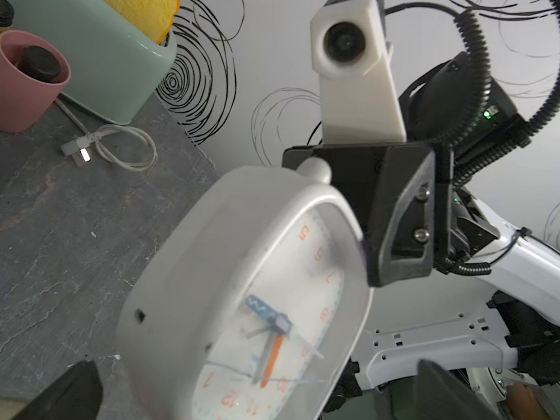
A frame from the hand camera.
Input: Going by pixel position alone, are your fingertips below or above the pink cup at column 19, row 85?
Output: The fingertips appear below the pink cup at column 19, row 85 in the 2D image.
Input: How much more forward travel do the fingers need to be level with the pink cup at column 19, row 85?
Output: The pink cup at column 19, row 85 is 328 mm ahead.
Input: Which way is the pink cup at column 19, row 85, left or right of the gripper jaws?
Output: The pink cup at column 19, row 85? left.
